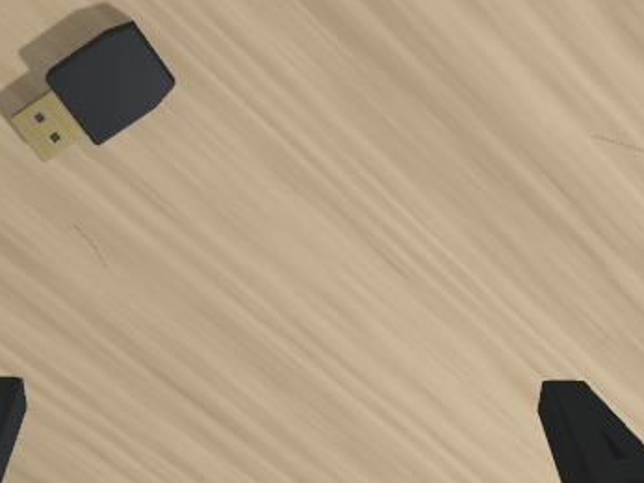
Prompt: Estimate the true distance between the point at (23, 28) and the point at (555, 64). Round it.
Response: About 5 inches

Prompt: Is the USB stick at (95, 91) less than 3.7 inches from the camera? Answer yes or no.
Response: No

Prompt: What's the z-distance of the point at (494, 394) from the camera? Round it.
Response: About 10 inches

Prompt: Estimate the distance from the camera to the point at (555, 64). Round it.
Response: About 9 inches

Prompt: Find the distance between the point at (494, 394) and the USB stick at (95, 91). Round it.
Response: About 5 inches

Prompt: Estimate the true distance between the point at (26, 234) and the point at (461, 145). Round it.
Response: About 4 inches

